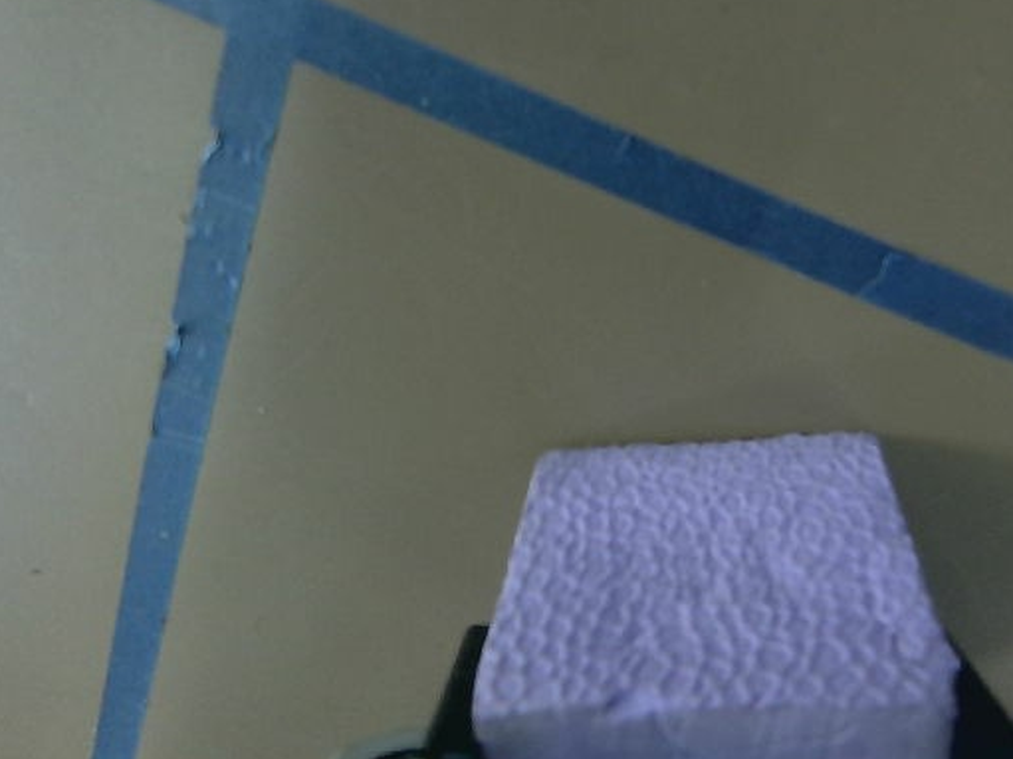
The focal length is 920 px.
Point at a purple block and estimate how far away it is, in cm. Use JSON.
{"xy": [716, 637], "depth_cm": 12.3}
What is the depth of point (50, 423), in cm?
16.9
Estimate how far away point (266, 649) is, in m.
0.193
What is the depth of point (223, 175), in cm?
14.3
